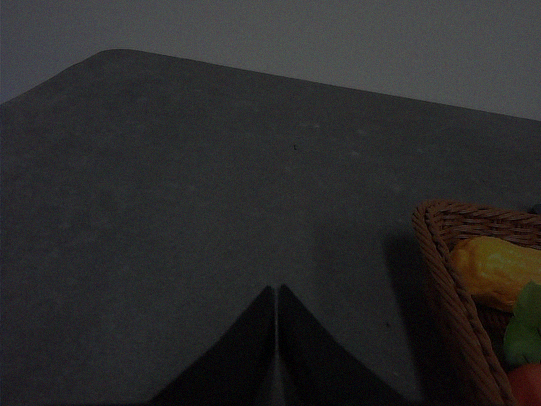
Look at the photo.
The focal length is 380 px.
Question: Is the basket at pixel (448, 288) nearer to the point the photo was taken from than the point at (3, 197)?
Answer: yes

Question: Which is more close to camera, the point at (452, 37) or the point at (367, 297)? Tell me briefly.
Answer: The point at (367, 297) is closer to the camera.

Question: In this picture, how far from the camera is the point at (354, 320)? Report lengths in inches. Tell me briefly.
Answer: 10.8 inches from the camera.

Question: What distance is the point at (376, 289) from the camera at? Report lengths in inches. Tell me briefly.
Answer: Depth: 12.0 inches.

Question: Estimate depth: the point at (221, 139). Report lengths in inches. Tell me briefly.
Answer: It's 18.6 inches away.

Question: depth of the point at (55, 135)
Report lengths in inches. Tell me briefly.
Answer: It's 16.4 inches away.

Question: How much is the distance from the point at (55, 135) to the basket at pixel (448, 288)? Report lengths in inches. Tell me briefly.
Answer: Around 16.1 inches.

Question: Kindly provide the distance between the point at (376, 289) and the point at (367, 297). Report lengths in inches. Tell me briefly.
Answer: Around 0.5 inches.

